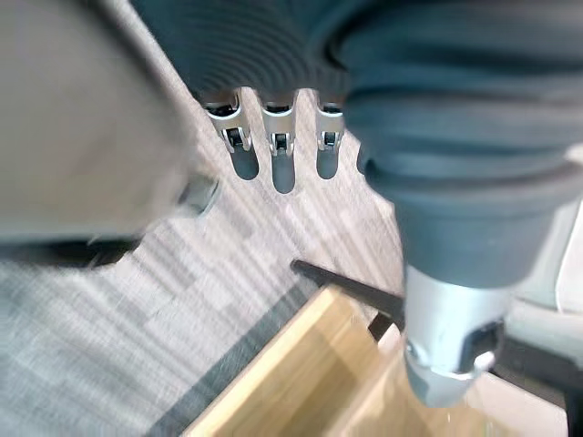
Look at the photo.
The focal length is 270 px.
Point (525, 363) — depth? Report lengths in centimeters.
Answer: 21.8 centimeters
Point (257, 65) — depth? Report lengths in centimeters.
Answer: 6.7 centimeters
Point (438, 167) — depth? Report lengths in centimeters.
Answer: 5.0 centimeters
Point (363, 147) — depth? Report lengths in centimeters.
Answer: 6.0 centimeters
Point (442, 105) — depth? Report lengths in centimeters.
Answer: 4.4 centimeters
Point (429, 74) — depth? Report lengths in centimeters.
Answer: 4.3 centimeters
